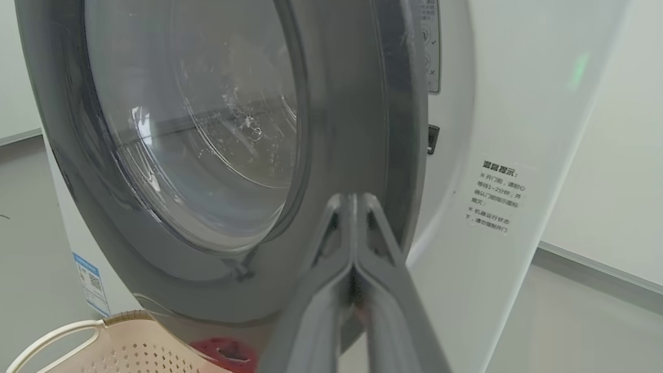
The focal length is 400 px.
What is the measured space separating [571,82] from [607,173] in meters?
0.662

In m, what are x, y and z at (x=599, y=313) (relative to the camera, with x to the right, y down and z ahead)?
(0.535, 0.255, 0.796)

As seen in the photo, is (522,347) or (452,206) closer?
(452,206)

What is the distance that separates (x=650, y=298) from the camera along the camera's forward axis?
0.853 metres

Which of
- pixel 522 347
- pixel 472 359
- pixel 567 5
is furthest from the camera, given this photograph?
pixel 522 347

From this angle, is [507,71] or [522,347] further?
[522,347]

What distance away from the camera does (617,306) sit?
2.689 feet

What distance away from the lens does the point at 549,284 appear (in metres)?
0.856

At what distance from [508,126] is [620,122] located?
0.621 meters

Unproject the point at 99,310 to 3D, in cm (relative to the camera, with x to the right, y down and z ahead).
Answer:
(-36.2, 19.3, 63.1)

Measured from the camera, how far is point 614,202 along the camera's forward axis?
752 mm

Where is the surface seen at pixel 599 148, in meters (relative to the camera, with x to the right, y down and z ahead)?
(0.493, -0.069, 0.724)

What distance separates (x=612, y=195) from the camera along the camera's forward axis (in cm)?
74.7

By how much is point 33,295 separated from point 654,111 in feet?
3.600

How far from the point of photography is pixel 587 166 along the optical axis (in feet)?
2.452

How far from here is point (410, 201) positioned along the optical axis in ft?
0.576

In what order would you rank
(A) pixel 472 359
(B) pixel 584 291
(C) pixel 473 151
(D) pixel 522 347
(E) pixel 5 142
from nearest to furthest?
1. (C) pixel 473 151
2. (A) pixel 472 359
3. (D) pixel 522 347
4. (B) pixel 584 291
5. (E) pixel 5 142

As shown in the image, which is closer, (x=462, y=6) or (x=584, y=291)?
(x=462, y=6)

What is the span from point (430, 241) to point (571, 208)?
661mm

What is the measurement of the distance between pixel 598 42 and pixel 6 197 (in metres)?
1.133

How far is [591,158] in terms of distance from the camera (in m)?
0.739

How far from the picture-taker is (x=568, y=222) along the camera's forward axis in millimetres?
815

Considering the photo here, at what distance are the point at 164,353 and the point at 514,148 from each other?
0.486 metres
